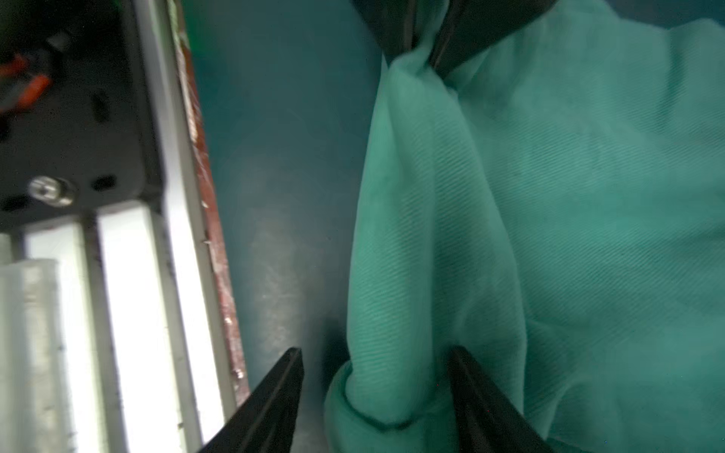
The image puts the point at column 158, row 144 at a depth of 12.4 cm.
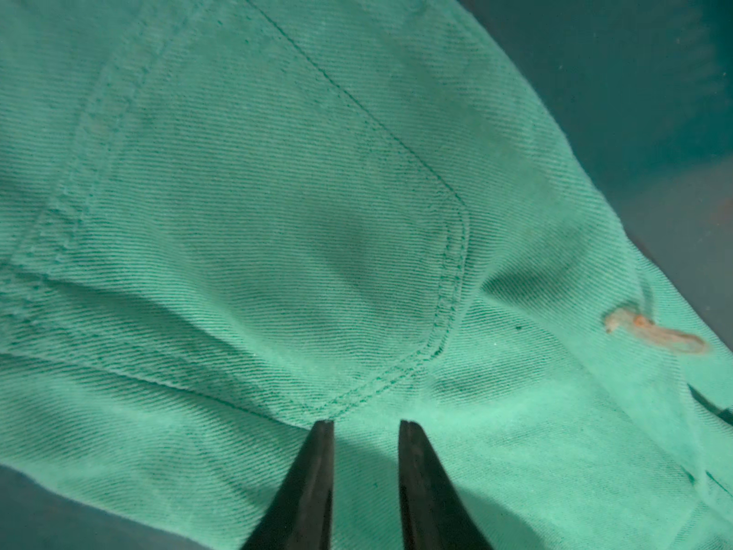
The image puts the pants located at column 266, row 239 at a depth of 11.5 cm.
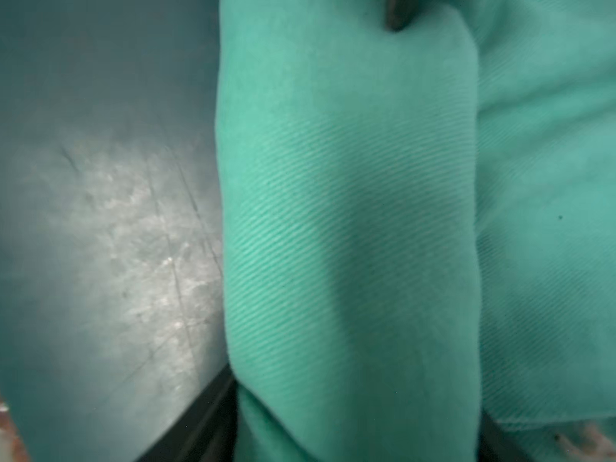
The image puts the point at column 193, row 283 at a depth of 10.2 cm.
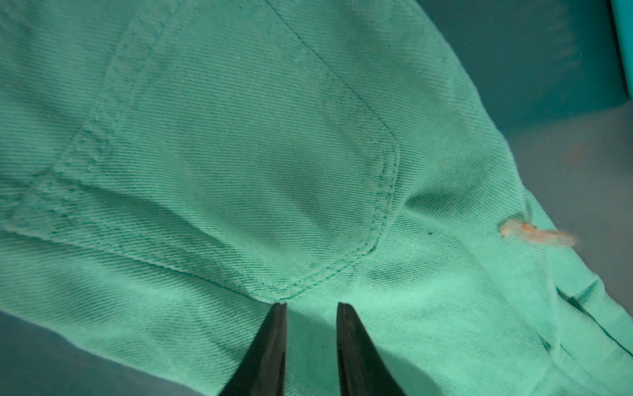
The image puts the flat cloth located at column 239, row 172 at a depth of 10.6 cm.
